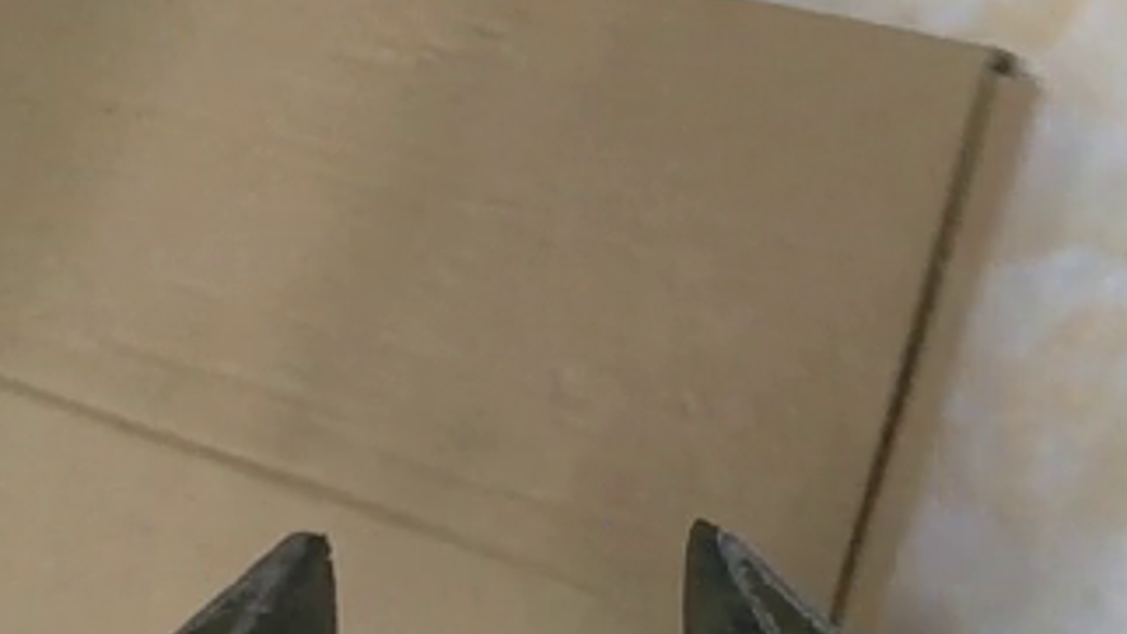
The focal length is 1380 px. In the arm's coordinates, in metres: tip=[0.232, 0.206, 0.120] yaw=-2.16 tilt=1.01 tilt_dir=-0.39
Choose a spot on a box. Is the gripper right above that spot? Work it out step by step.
Box: at (481, 264)
Spot straight below the gripper: (630, 547)
Offset right in the image ~ -0.023 m
Offset up in the image ~ 0.044 m
Image right, in the arm's axes = (cos(yaw), sin(yaw)) = (cos(-2.16), sin(-2.16)) = (-0.556, -0.831)
Image up, in the arm's axes = (-sin(yaw), cos(yaw)) = (0.831, -0.556)
Move = offset right * image right + offset up * image up = -0.023 * (-0.556, -0.831) + 0.044 * (0.831, -0.556) = (0.049, -0.005) m
New position = tip + move = (0.232, 0.206) + (0.049, -0.005) = (0.281, 0.201) m
Distance to move = sqrt(0.049**2 + (-0.005)**2) = 0.049 m
Lined up (within 0.02 m)? 0.049 >= 0.02, so no
